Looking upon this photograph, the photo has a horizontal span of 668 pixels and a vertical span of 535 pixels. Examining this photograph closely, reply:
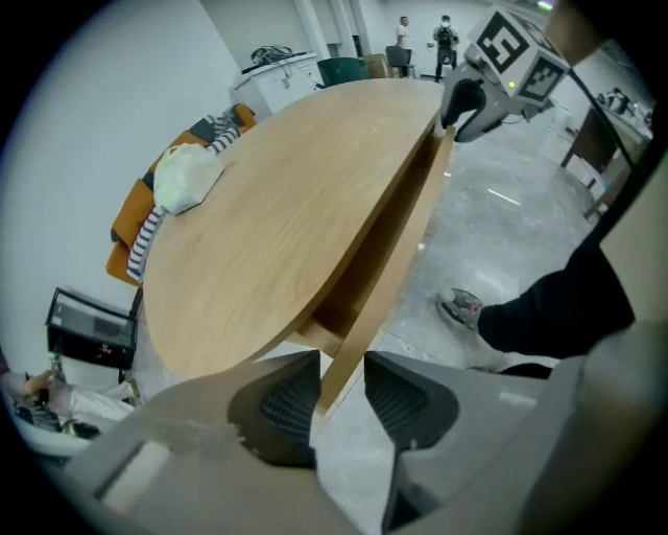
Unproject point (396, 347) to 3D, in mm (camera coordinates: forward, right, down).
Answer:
(441, 176, 222)

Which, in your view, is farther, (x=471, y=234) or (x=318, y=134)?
(x=471, y=234)

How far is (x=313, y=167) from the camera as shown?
0.141 meters

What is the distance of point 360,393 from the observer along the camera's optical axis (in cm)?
40.9

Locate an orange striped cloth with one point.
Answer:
(145, 228)

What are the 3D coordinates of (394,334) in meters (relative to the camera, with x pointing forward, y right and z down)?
(0.457, 0.172, 0.187)

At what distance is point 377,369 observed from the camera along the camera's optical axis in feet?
0.260

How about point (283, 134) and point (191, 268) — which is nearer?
point (191, 268)

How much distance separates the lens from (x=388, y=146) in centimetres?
12.9

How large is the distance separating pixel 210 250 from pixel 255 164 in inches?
5.72

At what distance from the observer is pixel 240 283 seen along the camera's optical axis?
0.350 ft

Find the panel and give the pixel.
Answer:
[402,241]

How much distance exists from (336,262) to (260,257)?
0.197ft

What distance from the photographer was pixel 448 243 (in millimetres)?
522

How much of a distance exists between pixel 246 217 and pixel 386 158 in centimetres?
14.3

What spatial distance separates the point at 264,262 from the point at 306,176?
0.310 ft

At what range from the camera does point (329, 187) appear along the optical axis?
0.122 metres

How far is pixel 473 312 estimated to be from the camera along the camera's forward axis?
358 mm
